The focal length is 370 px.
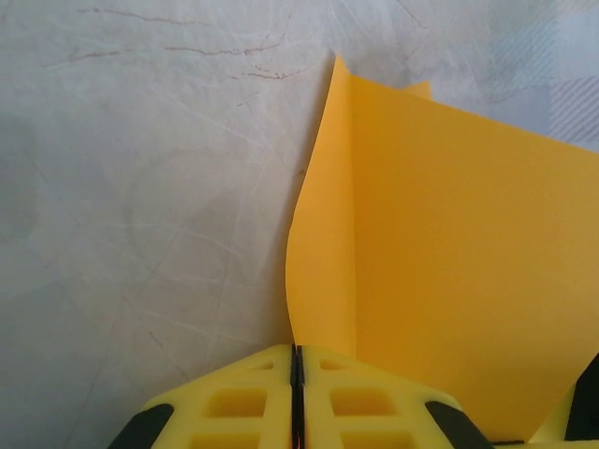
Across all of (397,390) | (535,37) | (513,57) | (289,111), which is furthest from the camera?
(535,37)

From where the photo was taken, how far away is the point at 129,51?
0.06 m

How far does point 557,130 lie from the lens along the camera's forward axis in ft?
0.93

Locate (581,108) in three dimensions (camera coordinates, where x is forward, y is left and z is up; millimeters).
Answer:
(341, -269, 110)

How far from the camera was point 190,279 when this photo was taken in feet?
0.25

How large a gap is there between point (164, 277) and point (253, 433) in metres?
0.03

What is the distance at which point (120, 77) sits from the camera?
0.208 feet

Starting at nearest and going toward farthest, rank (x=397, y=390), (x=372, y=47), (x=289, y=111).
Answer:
(x=397, y=390), (x=289, y=111), (x=372, y=47)

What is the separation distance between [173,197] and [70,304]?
2.6 cm

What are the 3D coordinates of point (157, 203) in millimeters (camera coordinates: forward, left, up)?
(70, 26, 4)

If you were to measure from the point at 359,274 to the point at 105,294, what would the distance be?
0.07 m

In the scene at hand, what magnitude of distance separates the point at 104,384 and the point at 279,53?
0.08 m

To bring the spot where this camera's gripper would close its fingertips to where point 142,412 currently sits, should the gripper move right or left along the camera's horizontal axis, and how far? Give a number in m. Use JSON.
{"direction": "left", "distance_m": 0.026}

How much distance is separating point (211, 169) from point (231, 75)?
0.02 meters

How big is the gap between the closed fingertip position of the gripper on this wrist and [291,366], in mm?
17

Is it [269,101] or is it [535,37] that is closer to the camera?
[269,101]

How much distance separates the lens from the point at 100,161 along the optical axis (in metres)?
0.06

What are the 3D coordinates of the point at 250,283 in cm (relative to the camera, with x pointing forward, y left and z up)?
(8.7, 1.0, -1.4)

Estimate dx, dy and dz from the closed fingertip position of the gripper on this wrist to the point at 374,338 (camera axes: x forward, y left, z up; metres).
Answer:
(0.018, -0.024, 0.001)

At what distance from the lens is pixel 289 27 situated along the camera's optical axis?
0.290 feet

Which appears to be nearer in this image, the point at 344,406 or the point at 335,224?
the point at 344,406

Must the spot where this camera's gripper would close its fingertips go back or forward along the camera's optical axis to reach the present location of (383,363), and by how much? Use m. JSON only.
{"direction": "forward", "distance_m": 0.019}

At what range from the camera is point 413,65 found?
0.421 ft

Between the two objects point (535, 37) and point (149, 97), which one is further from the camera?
point (535, 37)

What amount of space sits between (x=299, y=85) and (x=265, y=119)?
0.01m

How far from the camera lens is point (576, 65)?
0.31 metres

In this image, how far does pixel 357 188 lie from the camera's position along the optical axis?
0.360 feet
